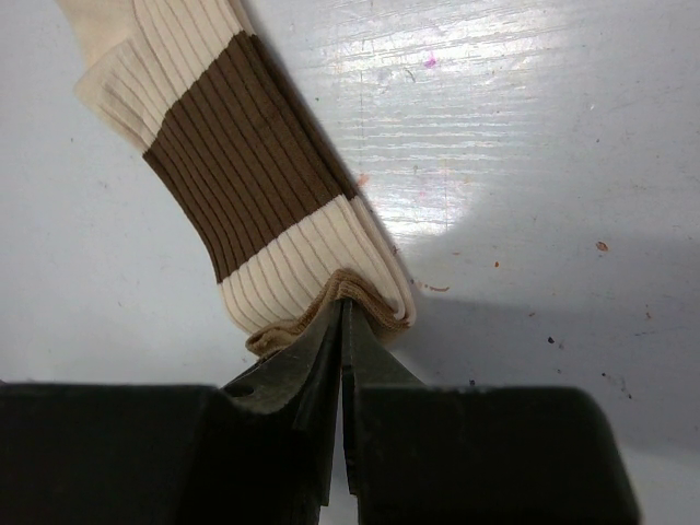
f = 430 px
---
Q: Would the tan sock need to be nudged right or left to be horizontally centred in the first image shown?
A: Right
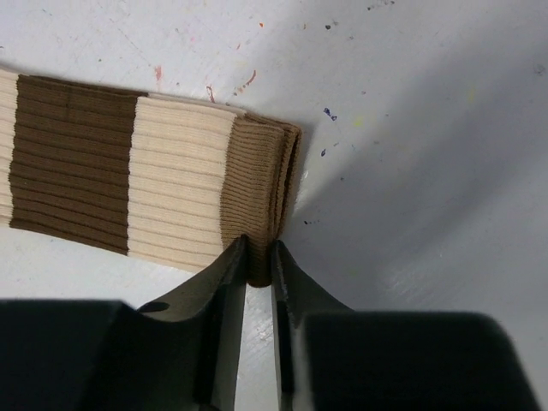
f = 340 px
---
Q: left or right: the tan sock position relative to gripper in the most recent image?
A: Left
